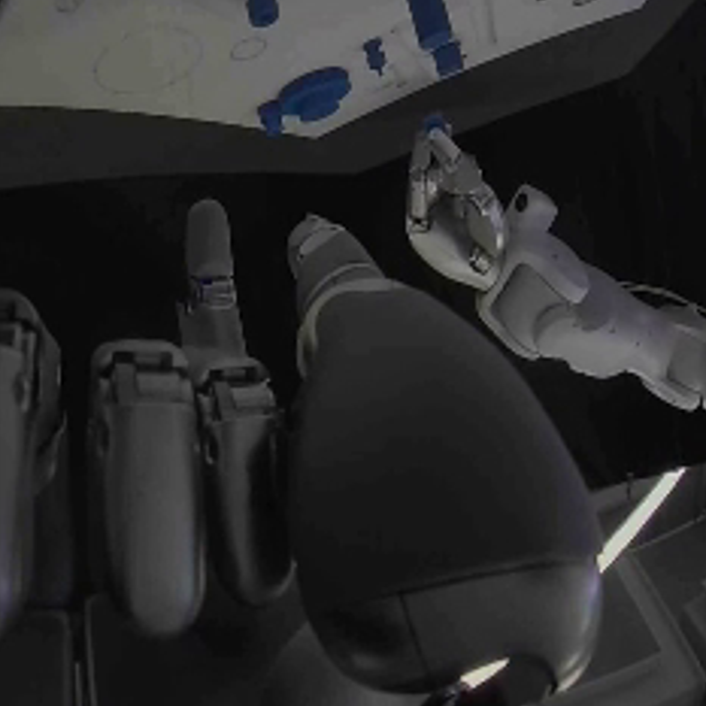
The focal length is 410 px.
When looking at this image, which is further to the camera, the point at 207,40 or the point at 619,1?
the point at 619,1

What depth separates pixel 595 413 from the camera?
1.182 meters

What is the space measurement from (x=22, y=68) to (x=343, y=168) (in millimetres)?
688

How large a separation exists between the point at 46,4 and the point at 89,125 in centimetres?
13.5

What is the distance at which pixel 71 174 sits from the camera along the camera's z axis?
0.280 m

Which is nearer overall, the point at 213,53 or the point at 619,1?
the point at 213,53

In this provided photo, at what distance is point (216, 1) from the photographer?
14.0 centimetres

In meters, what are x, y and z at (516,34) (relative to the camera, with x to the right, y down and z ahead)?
(0.153, -0.220, 0.304)

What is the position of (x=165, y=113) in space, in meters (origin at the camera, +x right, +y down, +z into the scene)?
(-0.134, -0.139, 0.252)

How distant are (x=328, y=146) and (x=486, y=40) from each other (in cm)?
30.3

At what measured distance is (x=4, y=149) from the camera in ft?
0.632

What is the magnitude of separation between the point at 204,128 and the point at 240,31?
14.7cm

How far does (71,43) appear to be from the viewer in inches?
5.30

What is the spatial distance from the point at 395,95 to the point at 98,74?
31.3cm

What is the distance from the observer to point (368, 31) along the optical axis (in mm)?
246

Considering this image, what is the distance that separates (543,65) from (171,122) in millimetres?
448

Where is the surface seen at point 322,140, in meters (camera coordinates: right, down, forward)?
(-0.037, -0.229, 0.518)

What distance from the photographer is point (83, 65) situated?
155 millimetres

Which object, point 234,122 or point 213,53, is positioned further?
point 234,122

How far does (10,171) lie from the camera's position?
8.72 inches

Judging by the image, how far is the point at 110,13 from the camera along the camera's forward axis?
0.131 m
